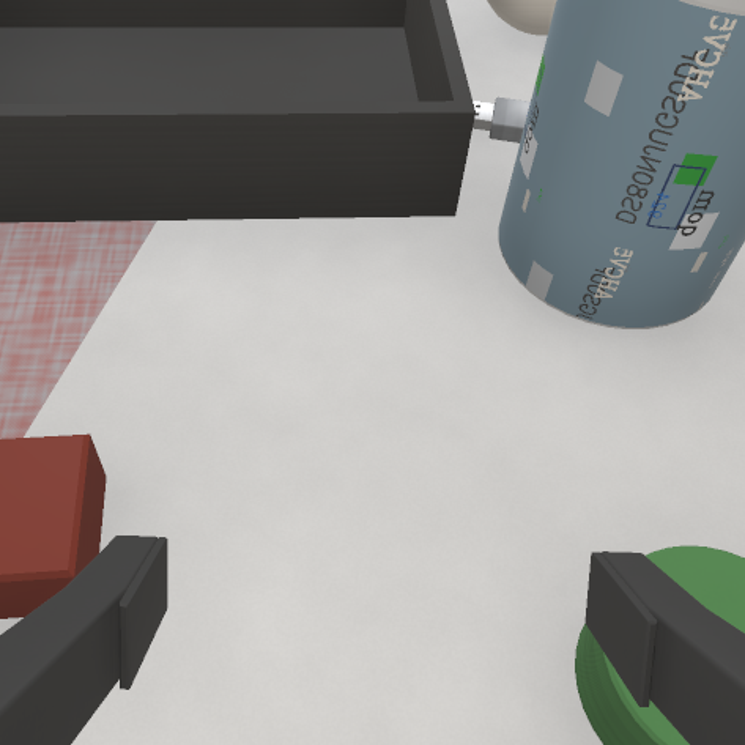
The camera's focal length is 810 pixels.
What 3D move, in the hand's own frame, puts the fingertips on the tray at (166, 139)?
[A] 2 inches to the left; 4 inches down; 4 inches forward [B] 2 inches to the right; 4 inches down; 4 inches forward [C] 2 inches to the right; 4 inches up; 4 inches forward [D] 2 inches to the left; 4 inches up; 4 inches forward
D
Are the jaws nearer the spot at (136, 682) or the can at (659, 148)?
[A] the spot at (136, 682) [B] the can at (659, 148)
A
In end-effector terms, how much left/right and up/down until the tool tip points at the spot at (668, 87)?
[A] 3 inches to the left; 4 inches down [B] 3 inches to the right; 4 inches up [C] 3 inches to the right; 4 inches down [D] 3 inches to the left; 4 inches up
B
